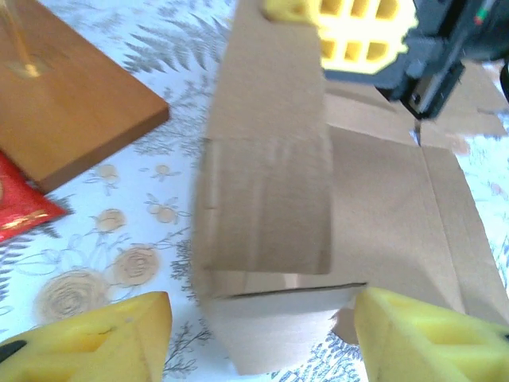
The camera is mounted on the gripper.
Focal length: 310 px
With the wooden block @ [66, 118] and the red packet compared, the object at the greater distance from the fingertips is the wooden block.
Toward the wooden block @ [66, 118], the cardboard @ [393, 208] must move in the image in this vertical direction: up.
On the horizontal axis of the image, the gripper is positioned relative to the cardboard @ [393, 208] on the left.
